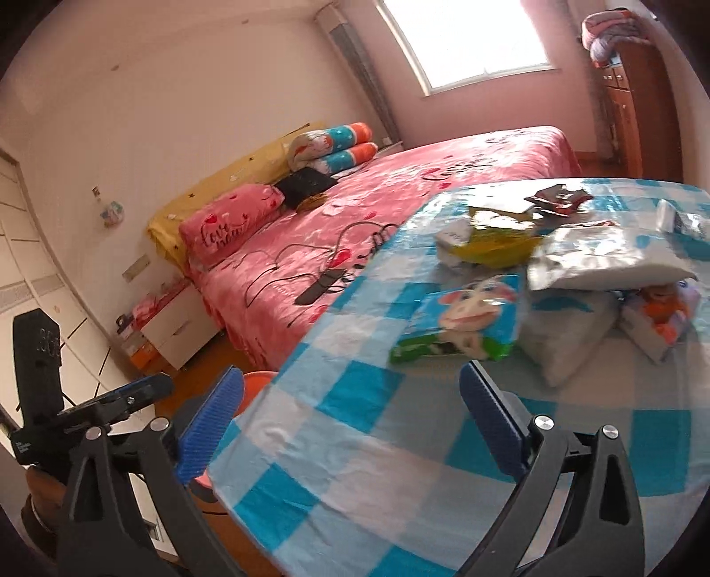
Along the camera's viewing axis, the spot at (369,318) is 33.3 cm out.
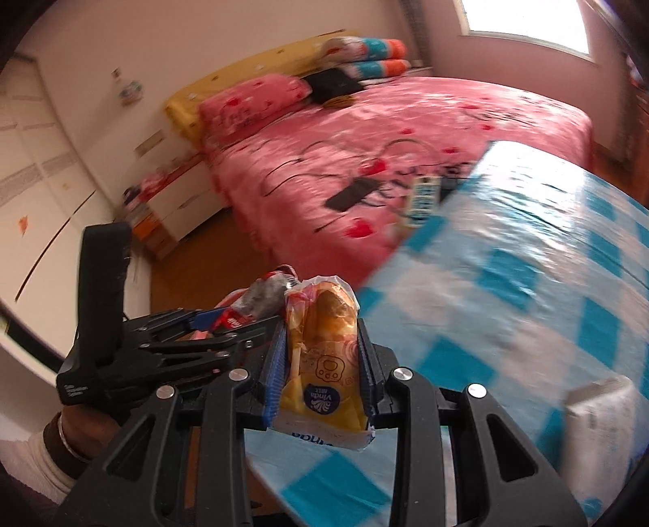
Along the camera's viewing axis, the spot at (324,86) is 131.8 cm out.
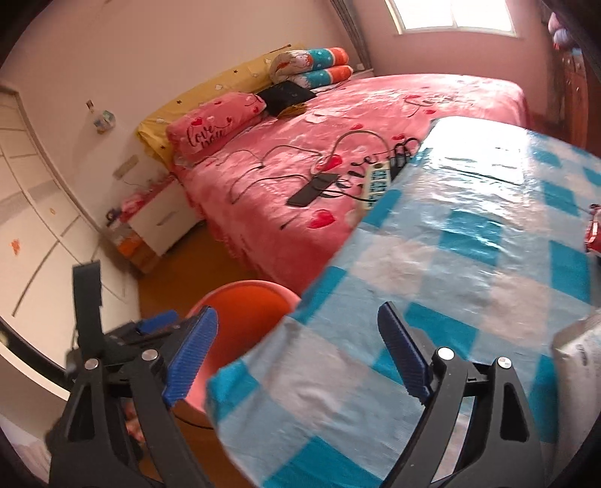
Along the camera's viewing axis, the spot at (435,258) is 20.9 cm out.
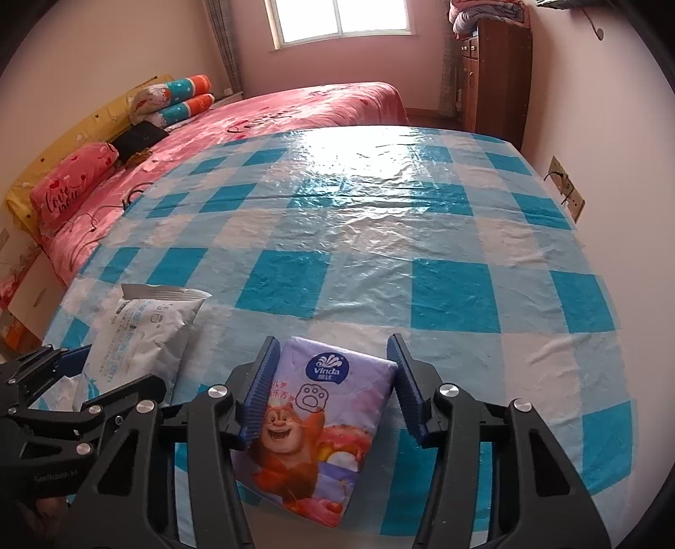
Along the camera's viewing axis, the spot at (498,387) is 11.3 cm out.
